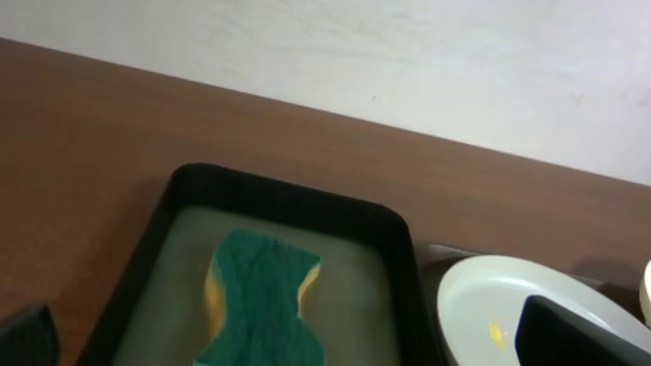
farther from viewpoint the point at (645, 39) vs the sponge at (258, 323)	The point at (645, 39)
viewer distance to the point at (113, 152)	41.9 cm
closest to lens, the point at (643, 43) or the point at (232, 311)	The point at (232, 311)
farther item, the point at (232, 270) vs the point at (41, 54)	The point at (41, 54)
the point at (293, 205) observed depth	38.3 cm
